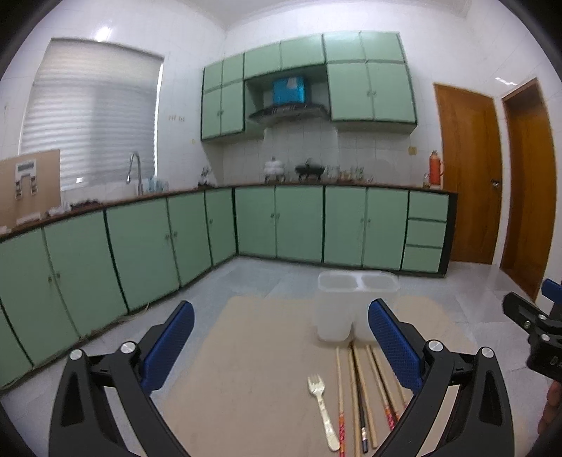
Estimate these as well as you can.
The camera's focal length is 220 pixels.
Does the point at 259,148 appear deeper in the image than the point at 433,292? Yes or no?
yes
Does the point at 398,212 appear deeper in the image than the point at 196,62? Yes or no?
no
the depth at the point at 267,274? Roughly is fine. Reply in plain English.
The range from the camera to the point at 267,274 is 6 feet.
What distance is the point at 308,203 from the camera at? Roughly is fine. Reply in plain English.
The depth of the point at 308,203 is 6 feet.
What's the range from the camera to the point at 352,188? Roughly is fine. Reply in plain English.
The distance from the camera to the point at 352,188 is 6 feet.
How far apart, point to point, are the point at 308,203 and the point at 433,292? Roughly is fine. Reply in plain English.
The straight-line distance between the point at 308,203 and the point at 433,292 is 4 feet.
